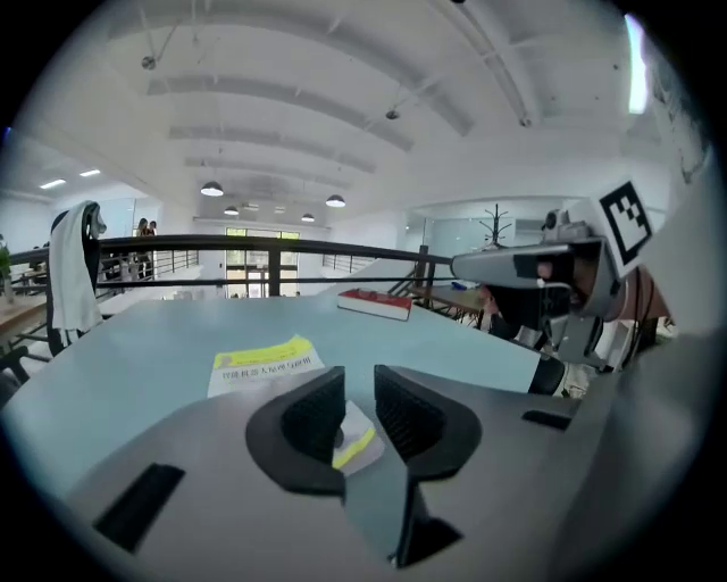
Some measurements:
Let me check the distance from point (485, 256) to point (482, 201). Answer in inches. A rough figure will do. ~145 in
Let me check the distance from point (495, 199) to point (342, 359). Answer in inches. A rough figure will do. ~142 in
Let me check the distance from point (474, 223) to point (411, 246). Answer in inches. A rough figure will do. ~81 in
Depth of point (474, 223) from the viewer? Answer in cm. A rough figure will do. Point (474, 223) sits about 411 cm away.
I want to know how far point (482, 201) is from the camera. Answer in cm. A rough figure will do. The camera is 267 cm from point (482, 201).
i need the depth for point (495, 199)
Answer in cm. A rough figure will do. The depth is 241 cm.
